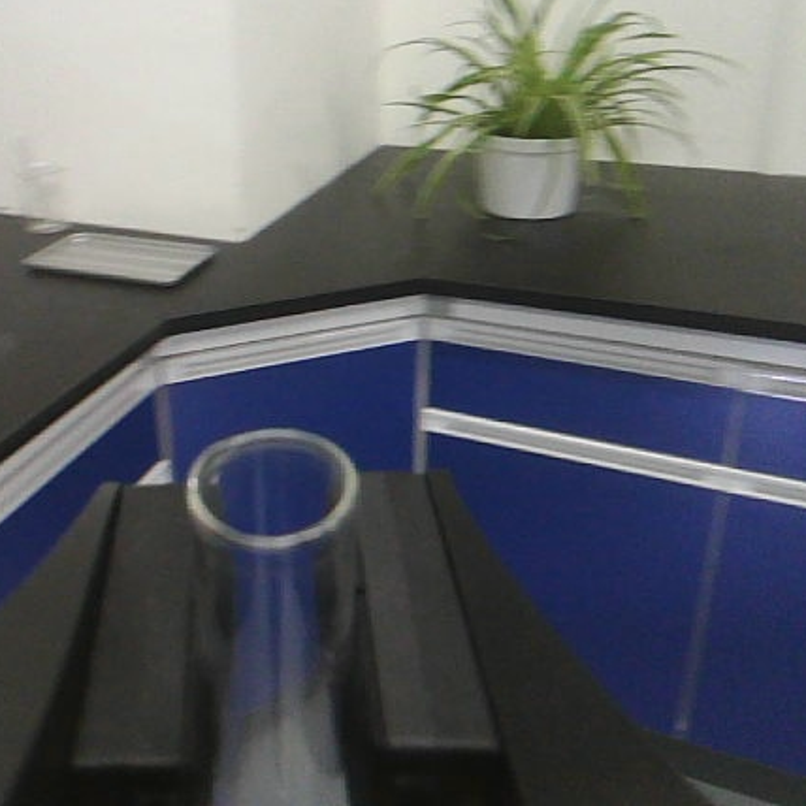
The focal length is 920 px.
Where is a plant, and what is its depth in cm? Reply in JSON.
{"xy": [601, 89], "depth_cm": 137.9}
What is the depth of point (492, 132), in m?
1.405
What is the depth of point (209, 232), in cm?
136.0
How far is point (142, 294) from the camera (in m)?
1.168
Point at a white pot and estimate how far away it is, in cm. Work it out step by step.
Pixel: (526, 176)
Edges: (477, 178), (579, 178)
Apparent span = 579 - 477 = 102 px
True span ≈ 14.9 cm
Distance = focal length · true span / apparent span = 920 · 14.9 / 102 = 134.4 cm
